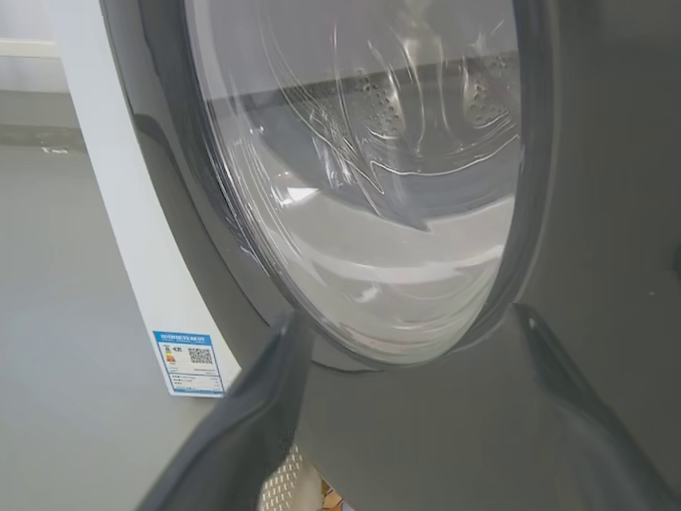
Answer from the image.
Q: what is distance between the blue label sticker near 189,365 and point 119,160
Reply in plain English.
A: The real-world distance between the blue label sticker near 189,365 and point 119,160 is approximately 259mm.
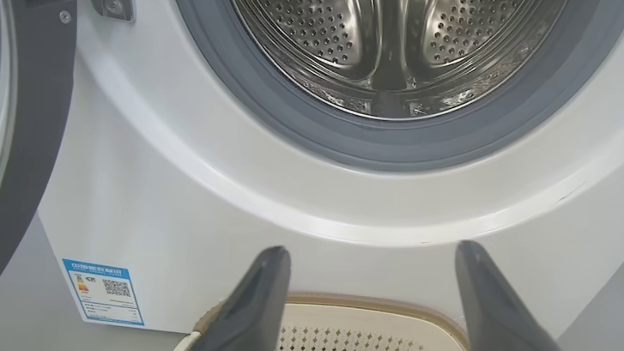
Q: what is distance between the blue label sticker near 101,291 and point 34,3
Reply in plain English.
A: The real-world distance between the blue label sticker near 101,291 and point 34,3 is approximately 326mm.
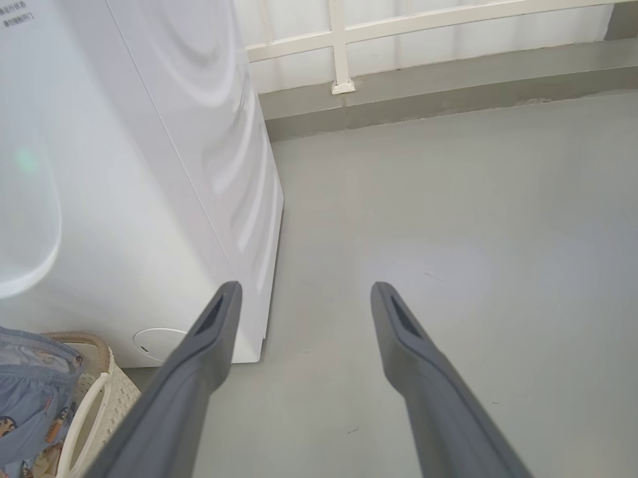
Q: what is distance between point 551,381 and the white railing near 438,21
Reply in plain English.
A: The real-world distance between point 551,381 and the white railing near 438,21 is approximately 938mm.
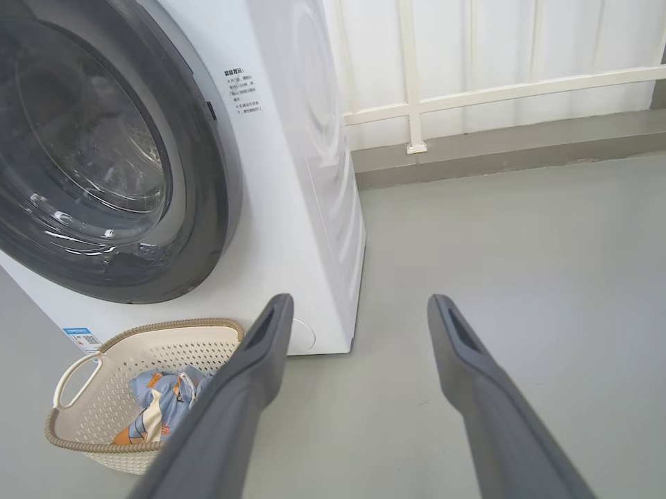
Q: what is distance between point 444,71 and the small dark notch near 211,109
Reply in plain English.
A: The real-world distance between point 444,71 and the small dark notch near 211,109 is approximately 1012mm.
